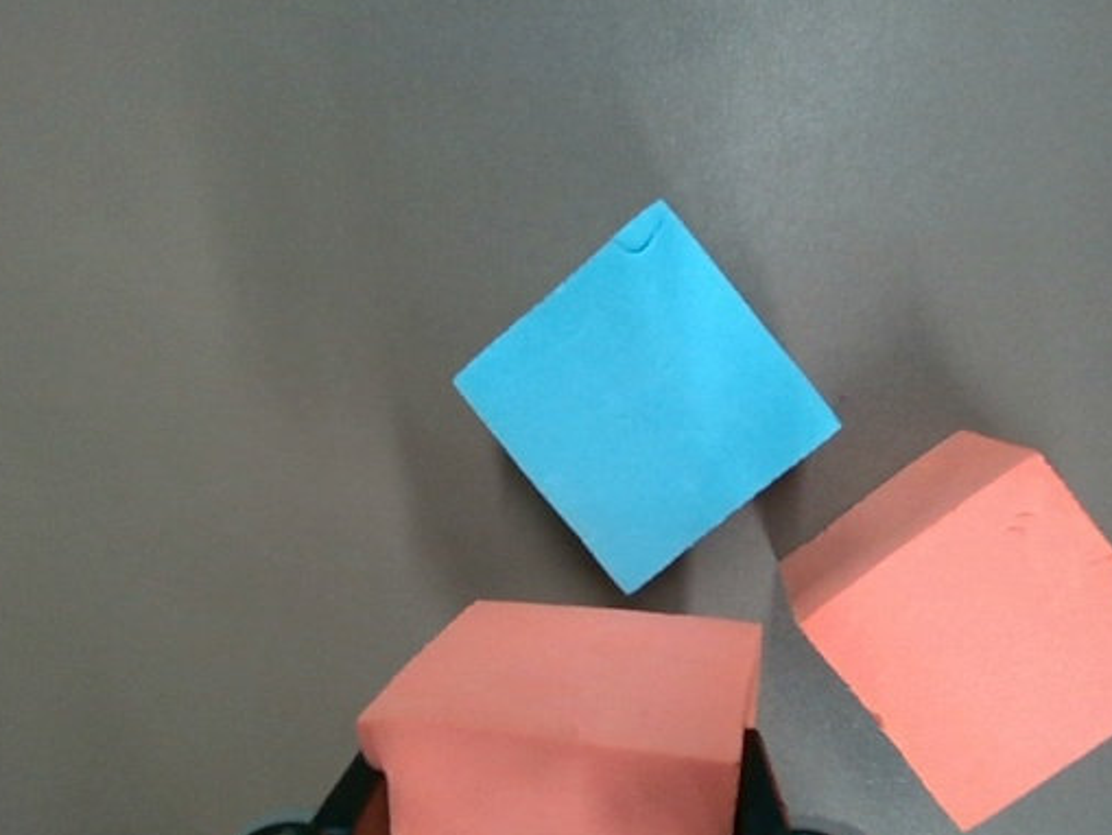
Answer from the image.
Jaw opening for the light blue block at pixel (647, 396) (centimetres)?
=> Close to 5.8 cm.
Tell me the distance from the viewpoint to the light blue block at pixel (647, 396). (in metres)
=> Its depth is about 0.178 m.
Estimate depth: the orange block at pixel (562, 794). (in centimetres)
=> Somewhere near 12.7 cm.
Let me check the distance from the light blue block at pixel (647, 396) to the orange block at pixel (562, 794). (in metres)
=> The distance is about 0.084 m.
